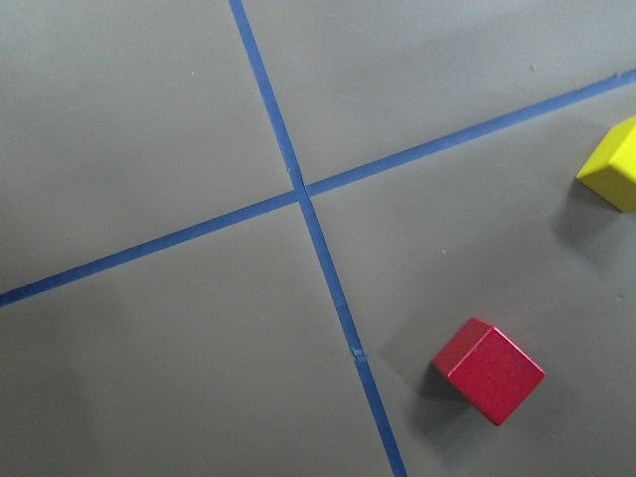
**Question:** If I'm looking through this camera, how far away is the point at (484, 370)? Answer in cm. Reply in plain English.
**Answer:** 30.8 cm, roughly.

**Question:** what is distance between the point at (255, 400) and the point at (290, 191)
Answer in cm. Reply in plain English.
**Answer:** The distance is about 16.6 cm.

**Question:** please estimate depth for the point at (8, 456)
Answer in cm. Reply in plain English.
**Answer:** That's 36.4 cm.

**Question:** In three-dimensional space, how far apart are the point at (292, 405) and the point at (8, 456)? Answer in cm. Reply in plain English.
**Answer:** Around 23.0 cm, point to point.

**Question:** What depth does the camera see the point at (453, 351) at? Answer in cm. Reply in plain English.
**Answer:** 33.3 cm from the camera.

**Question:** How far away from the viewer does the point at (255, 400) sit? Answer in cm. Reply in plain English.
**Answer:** Its depth is about 35.9 cm.

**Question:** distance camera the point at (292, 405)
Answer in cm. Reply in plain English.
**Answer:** Roughly 35.8 cm from the viewpoint.

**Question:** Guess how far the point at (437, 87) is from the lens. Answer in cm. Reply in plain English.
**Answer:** It's roughly 36.5 cm from the lens.

